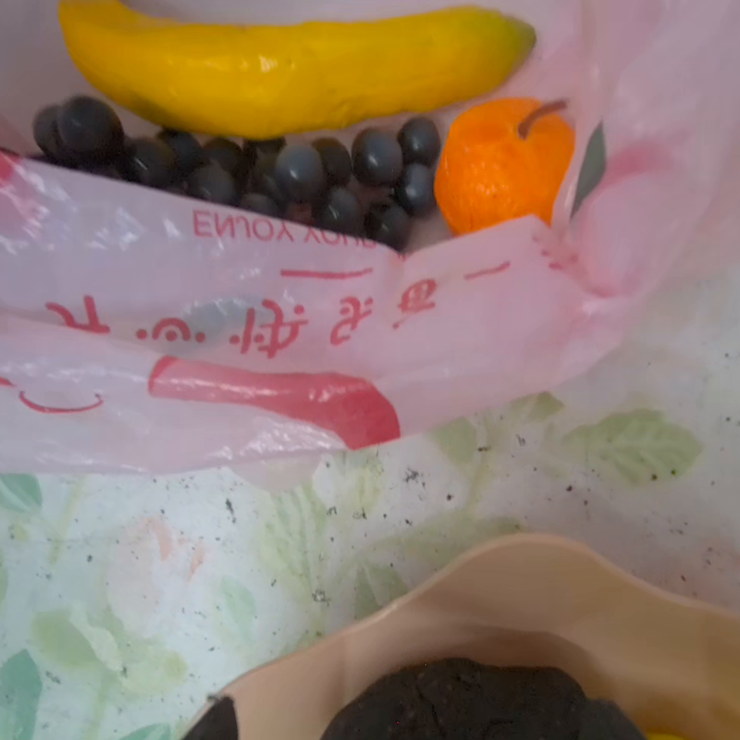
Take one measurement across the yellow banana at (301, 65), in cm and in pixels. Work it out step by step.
Physical size ~ 16.1 cm
Edges: (65, 41), (497, 86)
Size in pixels = sqrt((497 - 65)**2 + (86 - 41)**2) = 434 px
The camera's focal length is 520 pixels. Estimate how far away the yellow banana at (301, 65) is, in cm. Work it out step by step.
Depth = focal length * physical size / size in pixels = 520 * 16.1 / 434 = 19.3 cm
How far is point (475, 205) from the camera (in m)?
0.183
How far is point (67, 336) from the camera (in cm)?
13.2
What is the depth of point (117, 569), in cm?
21.3
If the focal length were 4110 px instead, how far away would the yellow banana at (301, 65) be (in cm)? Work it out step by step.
Depth = focal length * physical size / size in pixels = 4110 * 16.1 / 434 = 152.5 cm
